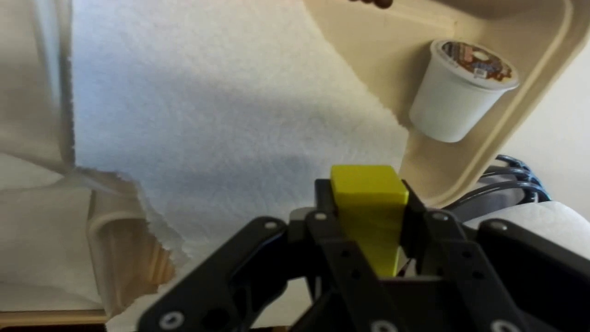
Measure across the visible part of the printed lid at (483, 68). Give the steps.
Real size ~ 4.9 cm
Endpoints: (434, 40), (515, 87)
Apparent size = sqrt((515 - 434)**2 + (87 - 40)**2) = 94 px
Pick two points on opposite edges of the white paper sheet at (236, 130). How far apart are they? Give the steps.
Real size ~ 17.7 cm
Endpoints: (73, 130), (406, 130)
Apparent size = 406 - 73 = 333 px
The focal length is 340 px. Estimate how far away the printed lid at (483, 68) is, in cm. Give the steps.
Distance from the camera = focal length * real size / apparent size = 340 * 4.9 / 94 = 17.7 cm
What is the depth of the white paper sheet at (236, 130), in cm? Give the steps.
Distance from the camera = focal length * real size / apparent size = 340 * 17.7 / 333 = 18.1 cm
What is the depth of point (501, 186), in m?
0.269
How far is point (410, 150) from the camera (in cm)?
24.4
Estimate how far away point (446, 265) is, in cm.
9.3
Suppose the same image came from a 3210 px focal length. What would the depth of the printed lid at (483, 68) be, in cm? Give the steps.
Distance from the camera = focal length * real size / apparent size = 3210 * 4.9 / 94 = 167.3 cm
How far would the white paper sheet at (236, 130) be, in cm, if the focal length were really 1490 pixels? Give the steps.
Distance from the camera = focal length * real size / apparent size = 1490 * 17.7 / 333 = 79.2 cm
